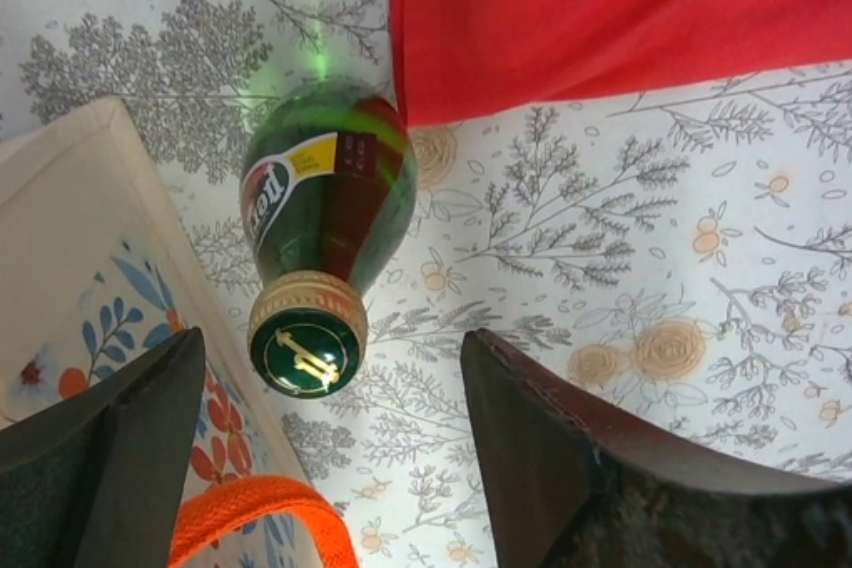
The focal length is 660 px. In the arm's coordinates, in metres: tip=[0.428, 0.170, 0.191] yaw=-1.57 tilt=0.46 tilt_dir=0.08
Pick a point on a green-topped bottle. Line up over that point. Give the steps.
Green-topped bottle: pixel (326, 189)
Where the gripper would land: (332, 328)
Error right in the picture ≈ -0.005 m
Error up in the picture ≈ 0.014 m
Picture right, in the arm's axes = (cos(yaw), sin(yaw)) = (cos(-1.57), sin(-1.57)) = (0.001, -1.000)
Picture up, in the arm's axes = (-sin(yaw), cos(yaw)) = (1.000, 0.001)
Move = error right × picture right + error up × picture up = -0.005 × (0.001, -1.000) + 0.014 × (1.000, 0.001) = (0.014, 0.005) m
New position = tip + move = (0.428, 0.170) + (0.014, 0.005) = (0.442, 0.175) m
Length of the move = √(0.014² + 0.005²) = 0.015 m
Lined up before the move (within 0.02 m)? 0.015 < 0.02, so yes
